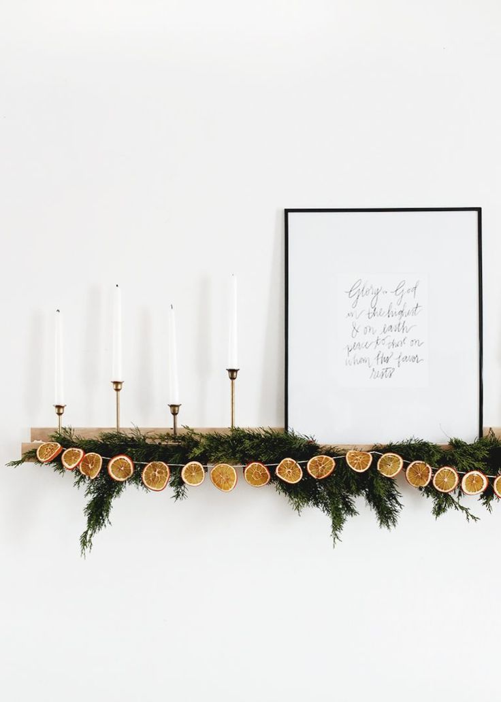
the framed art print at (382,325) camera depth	1.65 meters
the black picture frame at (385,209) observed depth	1.66 meters
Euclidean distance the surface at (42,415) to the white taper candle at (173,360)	0.34 meters
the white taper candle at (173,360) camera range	1.60 meters
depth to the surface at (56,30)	1.70 meters
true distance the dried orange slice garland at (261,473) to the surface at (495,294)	0.64 meters
